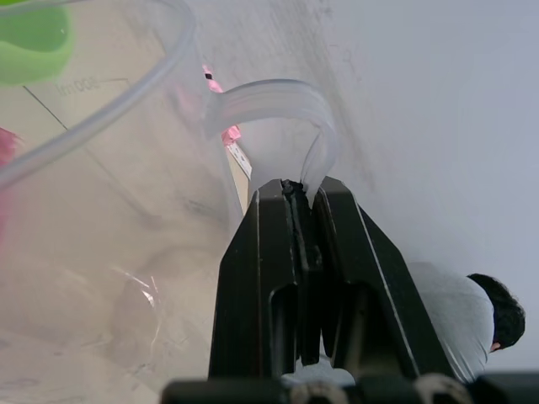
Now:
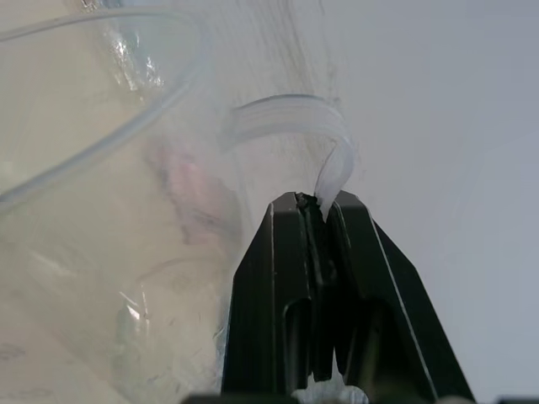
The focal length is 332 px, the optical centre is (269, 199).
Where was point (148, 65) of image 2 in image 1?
out of view
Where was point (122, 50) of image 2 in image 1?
out of view
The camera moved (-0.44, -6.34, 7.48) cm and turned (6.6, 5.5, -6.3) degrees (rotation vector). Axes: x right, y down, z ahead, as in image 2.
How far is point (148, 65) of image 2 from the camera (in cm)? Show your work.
In image 1: out of view, so can't triangulate
Depth by eye ≈ 13.3 cm
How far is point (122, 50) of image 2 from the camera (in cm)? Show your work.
In image 1: out of view, so can't triangulate
Depth by eye ≈ 13.2 cm
